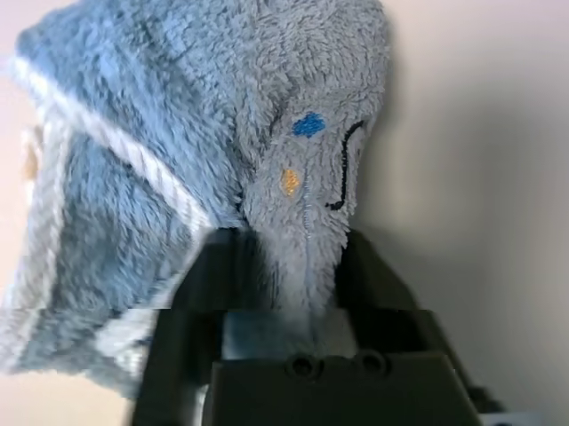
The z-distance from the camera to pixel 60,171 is 11 cm.
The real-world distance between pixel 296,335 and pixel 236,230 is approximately 4 cm.
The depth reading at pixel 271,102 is 12 cm.
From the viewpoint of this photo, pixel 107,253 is 12 cm away.
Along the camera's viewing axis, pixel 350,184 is 11 cm out.
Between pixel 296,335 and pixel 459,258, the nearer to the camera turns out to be pixel 296,335.
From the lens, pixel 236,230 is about 11 cm away.
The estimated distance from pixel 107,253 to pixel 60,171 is 3 cm.
